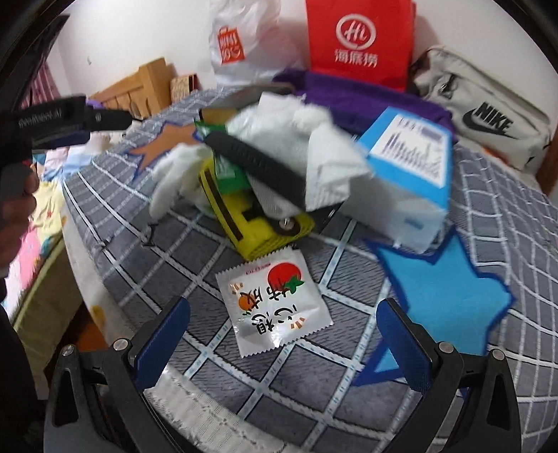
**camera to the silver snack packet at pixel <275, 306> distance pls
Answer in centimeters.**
13.8 centimeters.

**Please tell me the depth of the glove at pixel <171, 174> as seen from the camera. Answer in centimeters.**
19.1 centimeters.

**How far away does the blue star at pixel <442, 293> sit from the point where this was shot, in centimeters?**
13.0 centimeters.

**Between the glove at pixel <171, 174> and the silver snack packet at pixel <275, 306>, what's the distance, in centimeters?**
15.5 centimeters.

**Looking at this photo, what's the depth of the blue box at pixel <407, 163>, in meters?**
0.144 meters.

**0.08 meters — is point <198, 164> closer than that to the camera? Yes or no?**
No.

